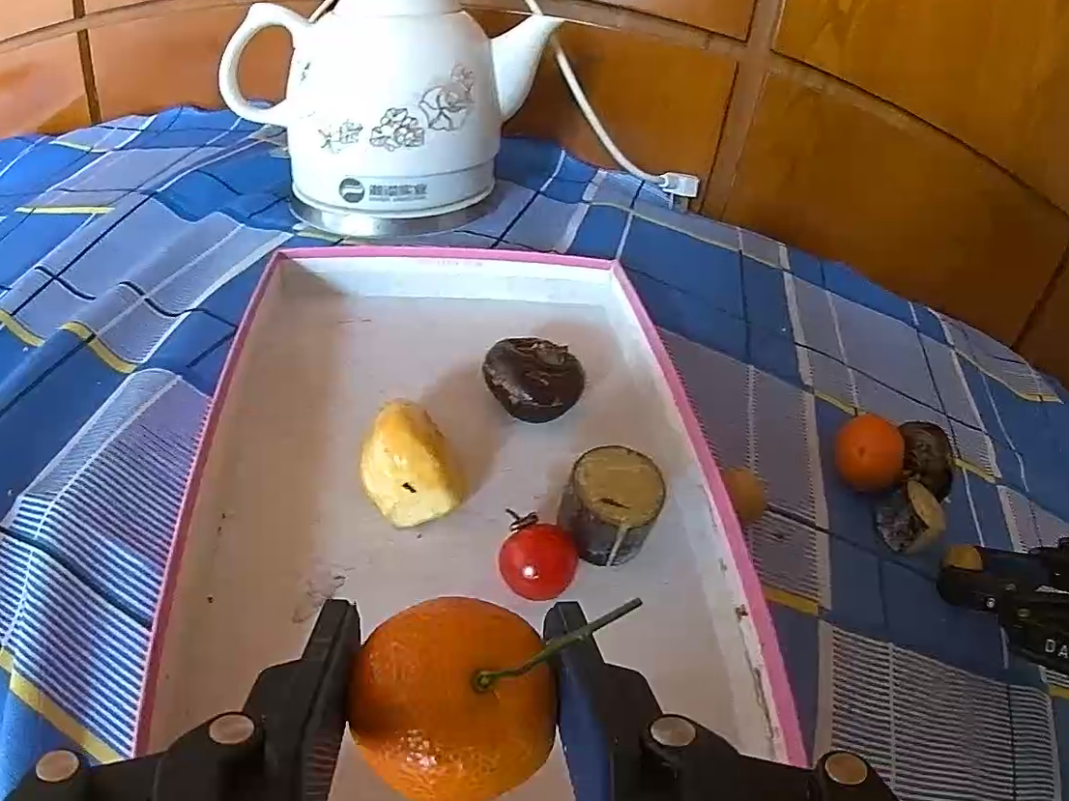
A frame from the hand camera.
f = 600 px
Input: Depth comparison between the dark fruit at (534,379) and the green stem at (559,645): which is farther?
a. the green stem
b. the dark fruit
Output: b
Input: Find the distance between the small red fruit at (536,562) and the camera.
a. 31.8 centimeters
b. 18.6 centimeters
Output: b
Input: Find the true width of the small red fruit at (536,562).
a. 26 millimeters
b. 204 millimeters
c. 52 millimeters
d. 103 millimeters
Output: a
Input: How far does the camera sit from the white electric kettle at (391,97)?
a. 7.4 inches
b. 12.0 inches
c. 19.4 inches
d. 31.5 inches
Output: b
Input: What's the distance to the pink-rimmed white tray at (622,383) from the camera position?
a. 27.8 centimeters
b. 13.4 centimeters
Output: a
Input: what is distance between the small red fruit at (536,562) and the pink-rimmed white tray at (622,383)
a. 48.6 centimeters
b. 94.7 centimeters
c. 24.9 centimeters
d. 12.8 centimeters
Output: d
